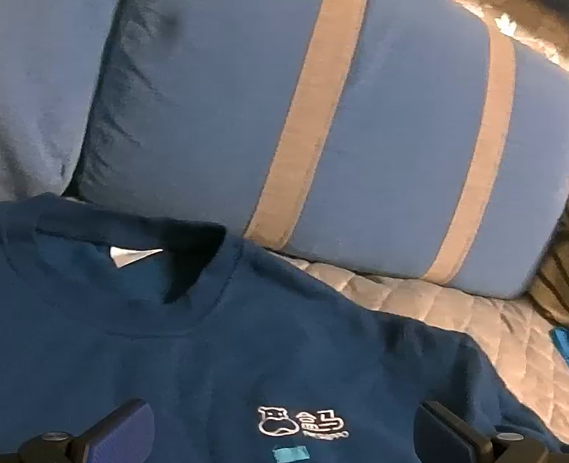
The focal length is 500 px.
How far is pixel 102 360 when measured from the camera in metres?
0.27

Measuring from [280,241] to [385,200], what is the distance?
112mm

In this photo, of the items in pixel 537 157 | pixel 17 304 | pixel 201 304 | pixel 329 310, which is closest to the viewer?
pixel 17 304

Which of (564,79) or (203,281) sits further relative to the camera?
(564,79)

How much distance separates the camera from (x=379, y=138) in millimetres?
458

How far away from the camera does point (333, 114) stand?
0.44m

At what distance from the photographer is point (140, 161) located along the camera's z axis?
0.40m

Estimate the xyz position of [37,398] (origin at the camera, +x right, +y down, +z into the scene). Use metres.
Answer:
(-0.134, 0.086, 0.229)

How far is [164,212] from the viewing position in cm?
42.5

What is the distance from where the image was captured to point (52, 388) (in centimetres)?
23.9

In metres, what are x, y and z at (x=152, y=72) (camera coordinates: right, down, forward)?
(-0.108, -0.134, 0.385)

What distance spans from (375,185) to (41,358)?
0.34m

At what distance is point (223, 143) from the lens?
0.42 m

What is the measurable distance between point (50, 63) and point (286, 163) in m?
0.22

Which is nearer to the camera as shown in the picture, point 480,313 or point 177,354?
point 177,354

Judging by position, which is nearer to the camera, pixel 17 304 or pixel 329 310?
pixel 17 304

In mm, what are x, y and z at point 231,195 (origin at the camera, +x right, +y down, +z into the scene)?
(-47, -32, 434)

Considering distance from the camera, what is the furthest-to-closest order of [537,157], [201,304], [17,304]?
1. [537,157]
2. [201,304]
3. [17,304]

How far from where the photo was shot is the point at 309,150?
0.44m

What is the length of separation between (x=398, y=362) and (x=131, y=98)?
310 millimetres

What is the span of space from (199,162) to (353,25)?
19.1 centimetres

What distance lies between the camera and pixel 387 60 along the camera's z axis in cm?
44.3

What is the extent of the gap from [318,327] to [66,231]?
212 millimetres
